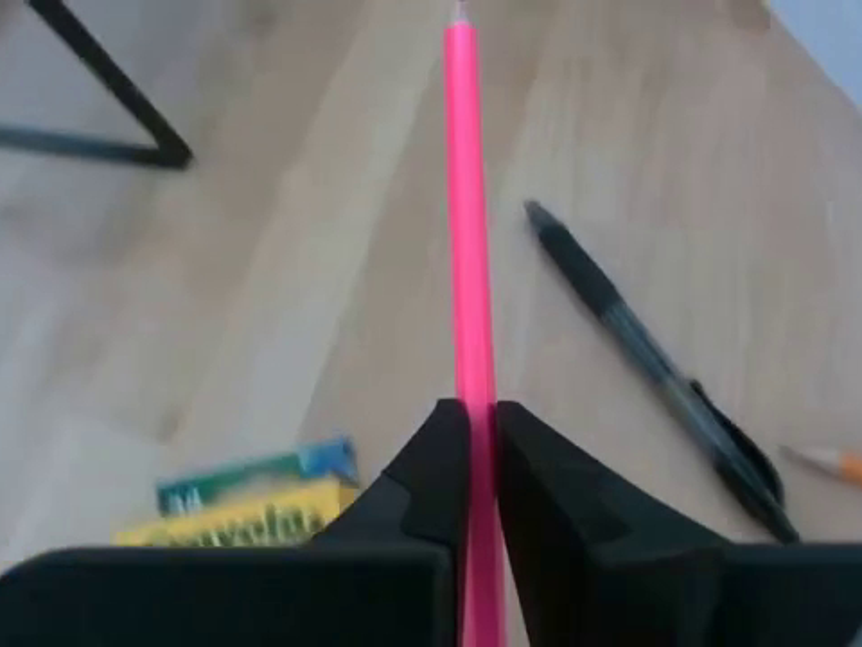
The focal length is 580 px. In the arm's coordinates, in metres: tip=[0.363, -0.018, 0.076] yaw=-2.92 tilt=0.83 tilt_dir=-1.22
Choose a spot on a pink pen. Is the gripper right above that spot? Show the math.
Pink pen: pixel (466, 270)
Spot straight below the gripper: (499, 505)
Offset right in the image ≈ -0.002 m
Offset up in the image ≈ 0.028 m
Image right, in the arm's axes = (cos(yaw), sin(yaw)) = (cos(-2.92), sin(-2.92)) = (-0.976, -0.220)
Image up, in the arm's axes = (-sin(yaw), cos(yaw)) = (0.220, -0.976)
Move = offset right × image right + offset up × image up = -0.002 × (-0.976, -0.220) + 0.028 × (0.220, -0.976) = (0.008, -0.027) m
New position = tip + move = (0.363, -0.018) + (0.008, -0.027) = (0.371, -0.045) m
Distance to move = √(0.008² + (-0.027)²) = 0.028 m
Lined up (within 0.02 m)? 0.028 ≥ 0.02, so no
